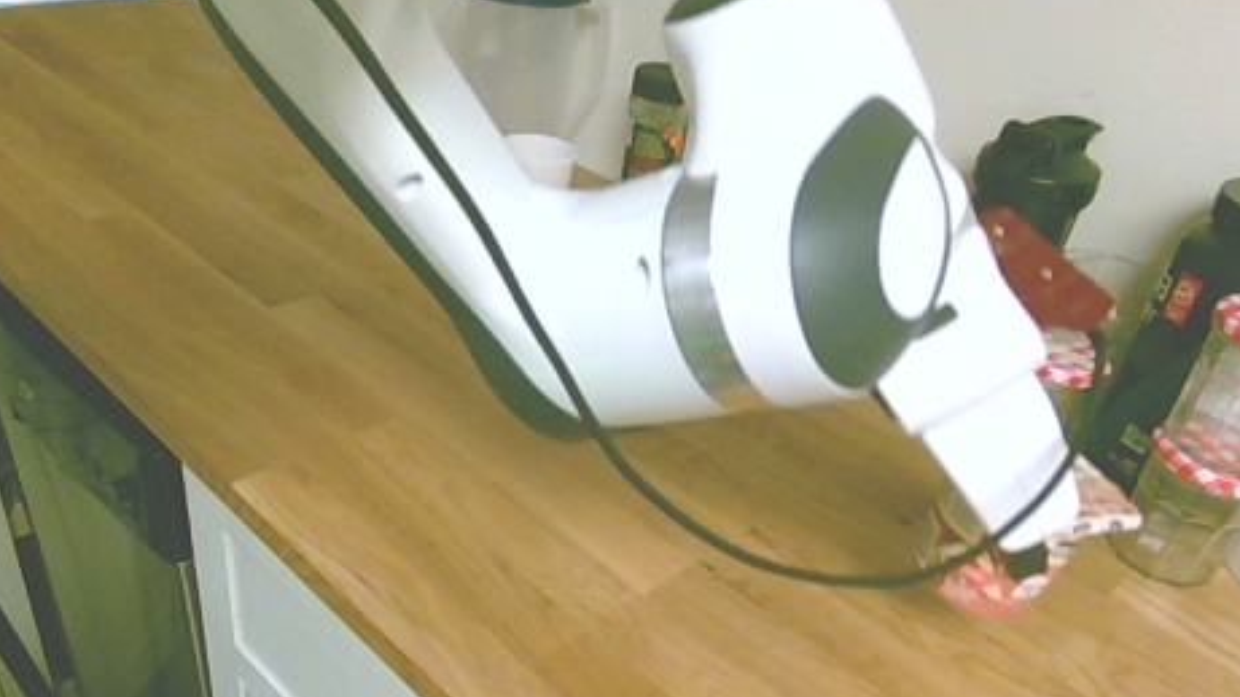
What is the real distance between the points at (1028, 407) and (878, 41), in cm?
15.3
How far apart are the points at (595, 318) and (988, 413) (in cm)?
16.8
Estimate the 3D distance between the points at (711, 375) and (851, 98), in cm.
10.8
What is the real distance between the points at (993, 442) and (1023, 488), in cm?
2.5
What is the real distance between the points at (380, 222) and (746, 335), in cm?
13.5
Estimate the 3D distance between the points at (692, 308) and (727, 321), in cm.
1.4
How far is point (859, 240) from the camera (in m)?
0.335
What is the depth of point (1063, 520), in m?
0.441
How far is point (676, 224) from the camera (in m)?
0.362
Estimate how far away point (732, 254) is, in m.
0.345
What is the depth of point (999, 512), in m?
0.437
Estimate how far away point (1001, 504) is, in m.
0.435
